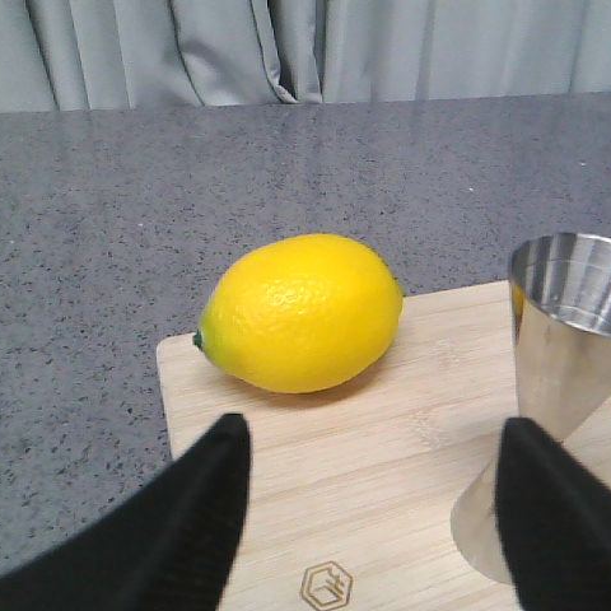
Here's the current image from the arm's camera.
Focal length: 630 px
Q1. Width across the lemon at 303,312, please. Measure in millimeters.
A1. 74 millimeters

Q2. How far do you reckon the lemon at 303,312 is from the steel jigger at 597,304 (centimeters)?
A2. 11.1 centimeters

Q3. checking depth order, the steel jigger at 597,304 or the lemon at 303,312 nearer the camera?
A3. The steel jigger

